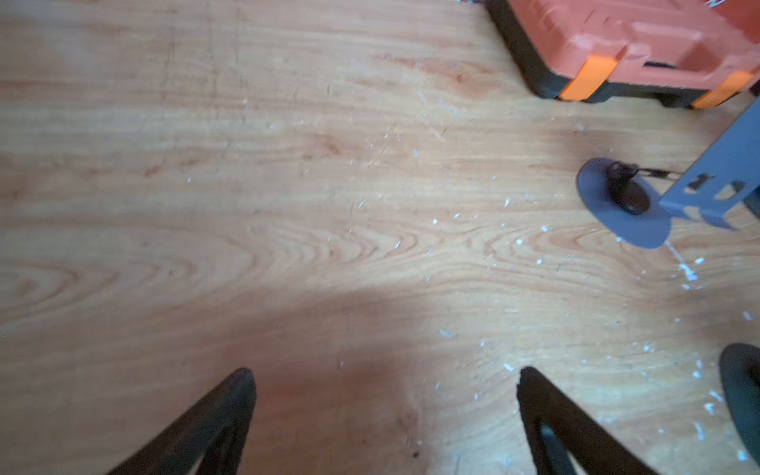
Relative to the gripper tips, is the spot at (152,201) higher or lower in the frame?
higher
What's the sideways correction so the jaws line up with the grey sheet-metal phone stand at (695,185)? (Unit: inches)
8.1 to the right
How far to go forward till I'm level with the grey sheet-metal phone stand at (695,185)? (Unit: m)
0.107
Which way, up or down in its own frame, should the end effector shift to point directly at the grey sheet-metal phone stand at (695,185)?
up
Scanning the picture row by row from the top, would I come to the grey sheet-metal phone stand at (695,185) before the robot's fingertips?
yes
